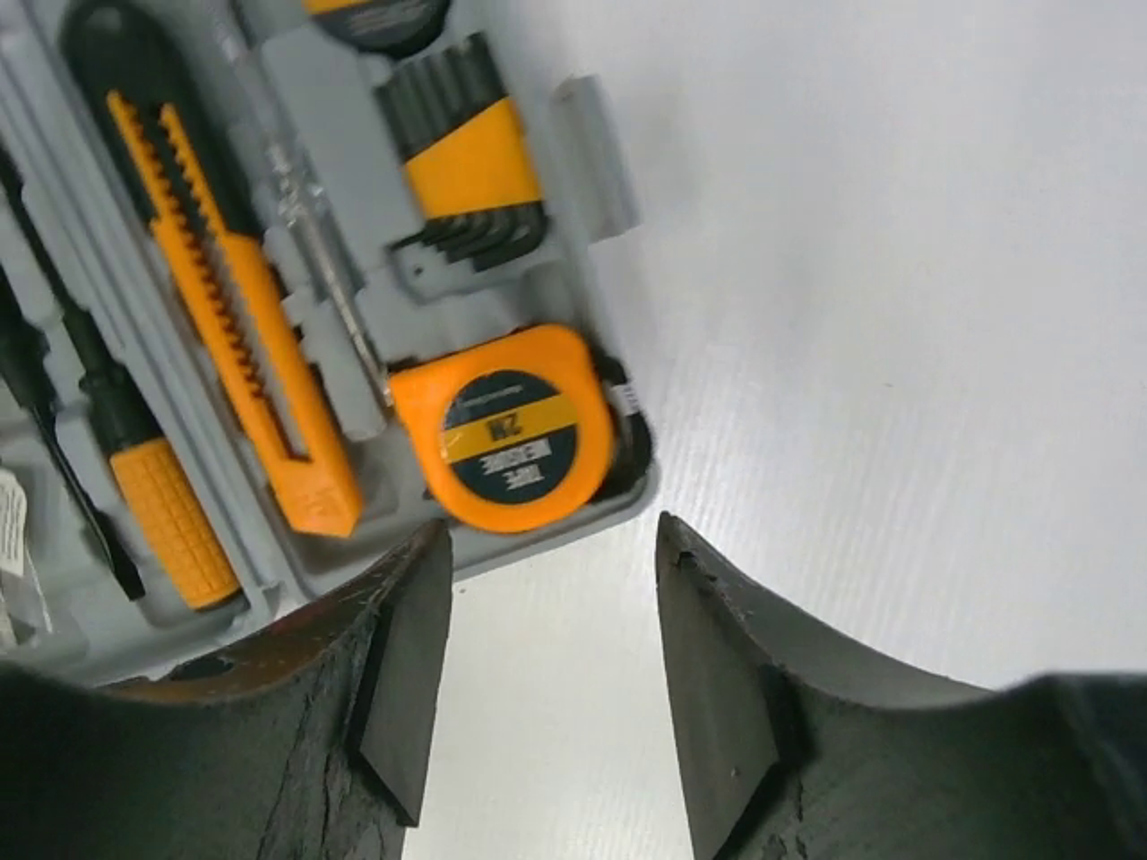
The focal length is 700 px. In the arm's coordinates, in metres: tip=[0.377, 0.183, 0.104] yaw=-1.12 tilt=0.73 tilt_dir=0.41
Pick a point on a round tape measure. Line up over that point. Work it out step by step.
Round tape measure: at (506, 432)
Going straight down, the gripper lands at: (550, 475)
Error right in the image ≈ -0.013 m
Error up in the image ≈ 0.013 m
Image right, in the arm's axes = (cos(yaw), sin(yaw)) = (cos(-1.12), sin(-1.12)) = (0.436, -0.900)
Image up, in the arm's axes = (-sin(yaw), cos(yaw)) = (0.900, 0.436)
Move = error right * image right + error up * image up = -0.013 * (0.436, -0.900) + 0.013 * (0.900, 0.436) = (0.006, 0.017) m
Goal = tip + move = (0.377, 0.183) + (0.006, 0.017) = (0.383, 0.200) m
Length of the move = sqrt(0.006^2 + 0.017^2) = 0.018 m
Already lined up (within 0.02 m)? 0.018 < 0.02, so yes
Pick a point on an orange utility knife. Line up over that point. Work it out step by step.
Orange utility knife: at (235, 305)
Going straight down, the gripper lands at: (550, 475)
Error right in the image ≈ -0.090 m
Error up in the image ≈ 0.048 m
Image right, in the arm's axes = (cos(yaw), sin(yaw)) = (cos(-1.12), sin(-1.12)) = (0.436, -0.900)
Image up, in the arm's axes = (-sin(yaw), cos(yaw)) = (0.900, 0.436)
Move = error right * image right + error up * image up = -0.090 * (0.436, -0.900) + 0.048 * (0.900, 0.436) = (0.004, 0.102) m
Goal = tip + move = (0.377, 0.183) + (0.004, 0.102) = (0.381, 0.285) m
Length of the move = sqrt(0.004^2 + 0.102^2) = 0.102 m
Already lined up (within 0.02 m)? 0.102 >= 0.02, so no
